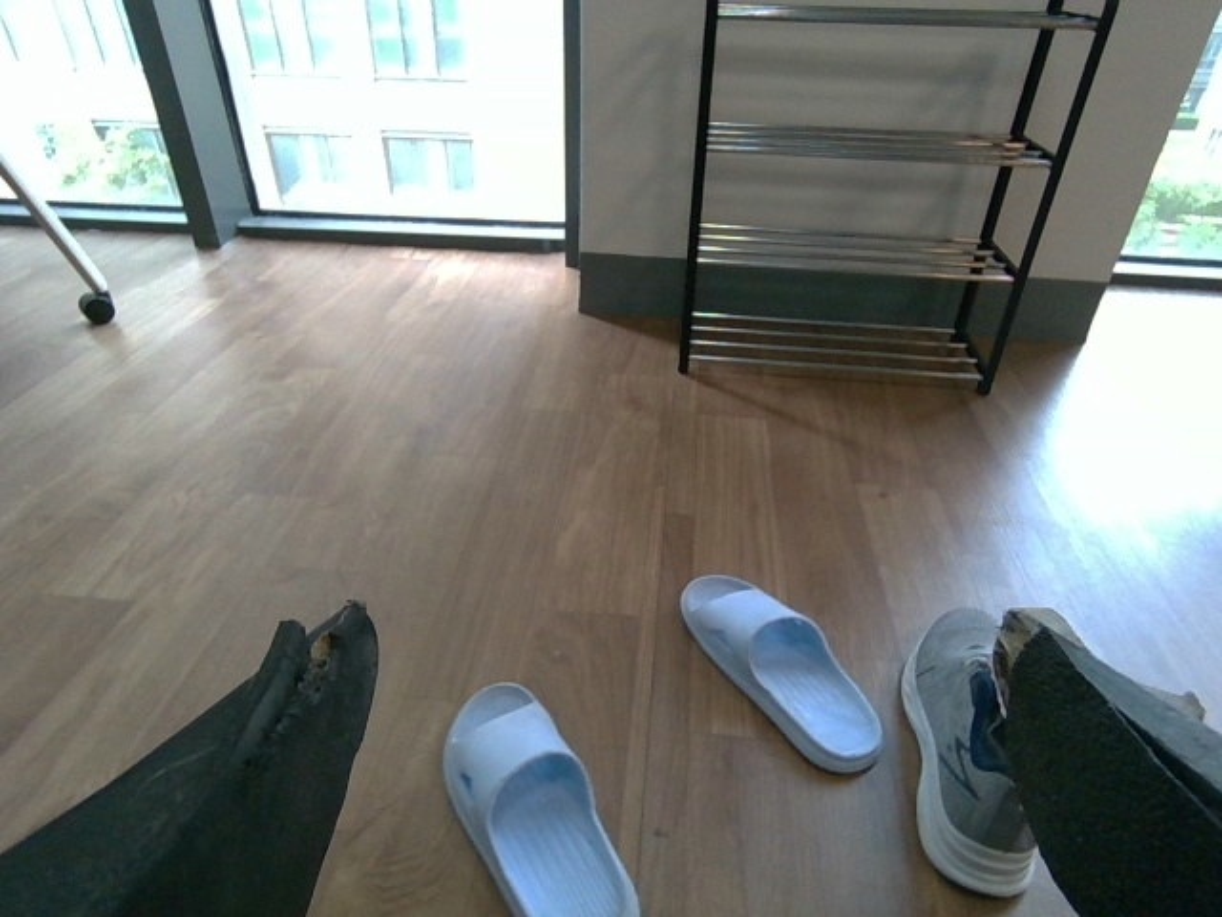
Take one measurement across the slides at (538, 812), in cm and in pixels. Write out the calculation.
Actual size ≈ 9.5 cm
Edge pixels: (474, 845), (590, 787)
Apparent size = √((590 − 474)² + (845 − 787)²) = 130 px
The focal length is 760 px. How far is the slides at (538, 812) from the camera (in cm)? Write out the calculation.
Distance = focal length × actual size ÷ apparent size = 760 × 9.5 ÷ 130 = 55.5 cm
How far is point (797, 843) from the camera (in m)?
0.601
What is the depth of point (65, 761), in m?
0.644
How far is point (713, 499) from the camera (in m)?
0.953
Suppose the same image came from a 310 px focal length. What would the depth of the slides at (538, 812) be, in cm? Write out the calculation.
Distance = focal length × actual size ÷ apparent size = 310 × 9.5 ÷ 130 = 22.7 cm
